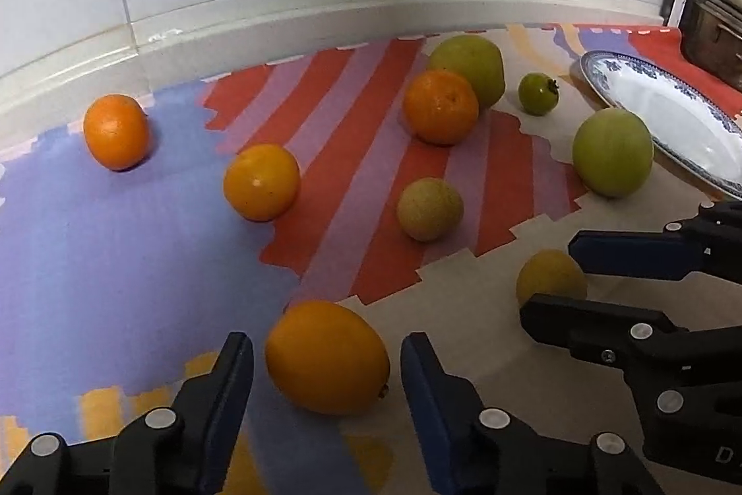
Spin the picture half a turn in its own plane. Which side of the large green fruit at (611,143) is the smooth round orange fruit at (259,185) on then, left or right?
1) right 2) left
1) right

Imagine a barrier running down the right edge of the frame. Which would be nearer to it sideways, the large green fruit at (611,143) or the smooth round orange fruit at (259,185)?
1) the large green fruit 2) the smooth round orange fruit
1) the large green fruit

